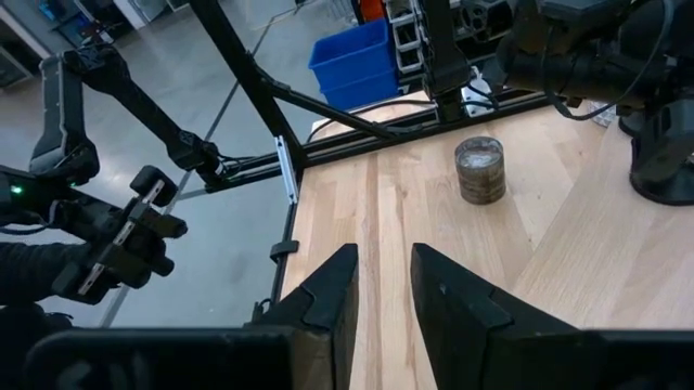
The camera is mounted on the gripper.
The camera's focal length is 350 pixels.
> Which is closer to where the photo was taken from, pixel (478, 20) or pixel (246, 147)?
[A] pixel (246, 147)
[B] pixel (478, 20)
[B]
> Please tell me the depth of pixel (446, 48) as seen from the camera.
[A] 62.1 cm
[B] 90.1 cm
[A]
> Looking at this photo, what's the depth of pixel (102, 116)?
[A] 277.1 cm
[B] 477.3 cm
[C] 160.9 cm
[B]
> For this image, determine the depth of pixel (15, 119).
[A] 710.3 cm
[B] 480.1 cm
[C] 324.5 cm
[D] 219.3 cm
[B]
